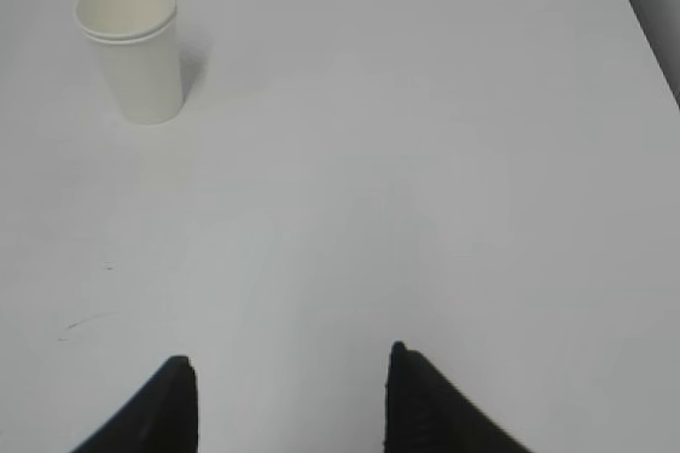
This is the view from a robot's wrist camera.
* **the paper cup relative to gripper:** Left 9 centimeters, up 1 centimeter, forward 37 centimeters.
